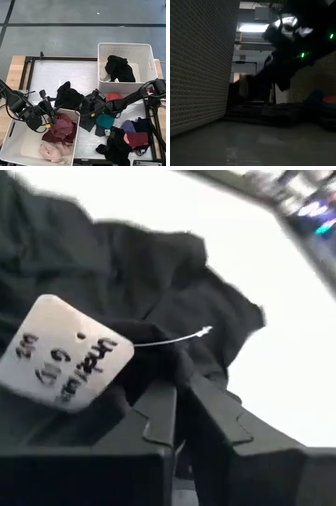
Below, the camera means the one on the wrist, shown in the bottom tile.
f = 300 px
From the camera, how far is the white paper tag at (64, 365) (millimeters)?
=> 120 mm
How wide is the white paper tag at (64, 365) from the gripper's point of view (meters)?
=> 0.040 m
